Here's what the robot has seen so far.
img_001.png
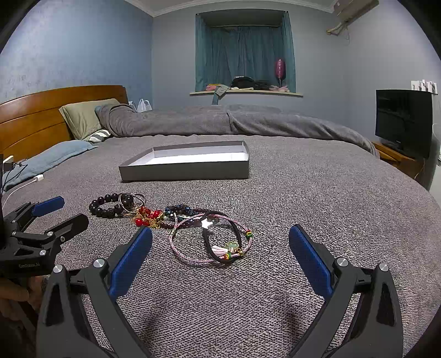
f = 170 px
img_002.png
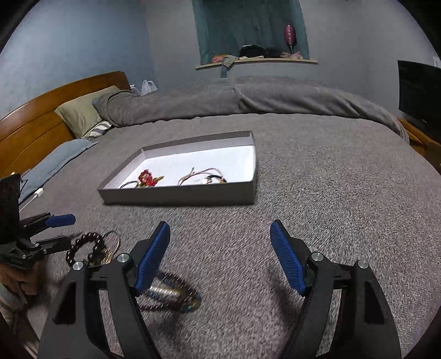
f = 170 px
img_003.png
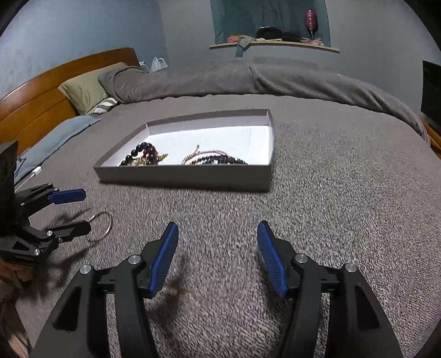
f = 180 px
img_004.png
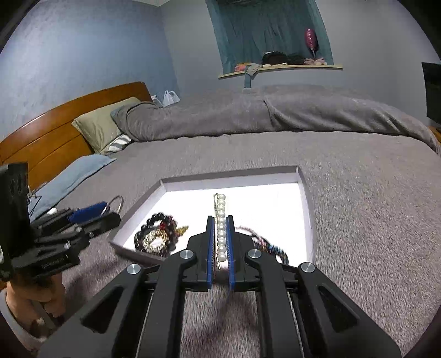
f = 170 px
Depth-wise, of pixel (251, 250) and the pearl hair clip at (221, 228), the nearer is pixel (251, 250).
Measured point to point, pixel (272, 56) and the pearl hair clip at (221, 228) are 2314mm apart.
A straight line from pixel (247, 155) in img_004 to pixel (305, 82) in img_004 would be 1888mm long.
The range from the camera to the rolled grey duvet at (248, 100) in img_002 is 630mm.
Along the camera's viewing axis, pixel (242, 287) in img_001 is 128mm out.
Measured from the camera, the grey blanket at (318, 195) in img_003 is 174mm away.
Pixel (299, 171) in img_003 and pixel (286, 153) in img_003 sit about 47mm from each other.
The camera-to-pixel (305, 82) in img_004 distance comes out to 1611mm.
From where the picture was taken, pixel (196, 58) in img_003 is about 1952mm away.
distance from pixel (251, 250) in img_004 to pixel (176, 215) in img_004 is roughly 233mm
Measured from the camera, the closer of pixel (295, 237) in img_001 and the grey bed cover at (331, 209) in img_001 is pixel (295, 237) in img_001.
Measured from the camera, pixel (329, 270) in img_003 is 65mm away.
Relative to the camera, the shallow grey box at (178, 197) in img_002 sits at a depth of 236mm.
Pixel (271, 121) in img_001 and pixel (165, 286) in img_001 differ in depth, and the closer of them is pixel (165, 286) in img_001.
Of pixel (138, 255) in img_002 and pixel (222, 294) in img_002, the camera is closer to pixel (138, 255) in img_002.
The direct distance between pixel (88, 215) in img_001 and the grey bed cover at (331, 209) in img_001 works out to 367mm.
